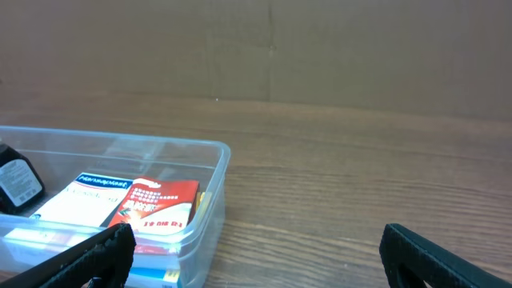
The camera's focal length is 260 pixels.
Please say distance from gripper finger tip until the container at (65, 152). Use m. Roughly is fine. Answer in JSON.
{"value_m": 0.33}
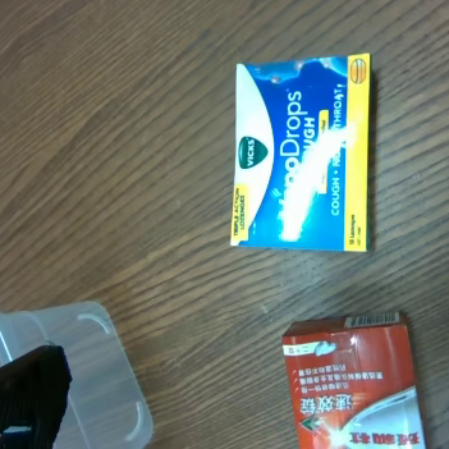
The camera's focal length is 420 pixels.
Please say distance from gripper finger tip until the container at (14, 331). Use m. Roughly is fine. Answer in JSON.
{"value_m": 0.18}
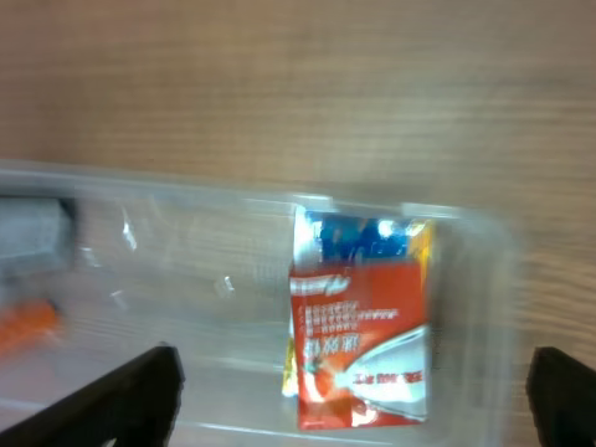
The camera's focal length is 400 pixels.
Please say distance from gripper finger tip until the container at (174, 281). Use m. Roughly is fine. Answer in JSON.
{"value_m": 0.23}
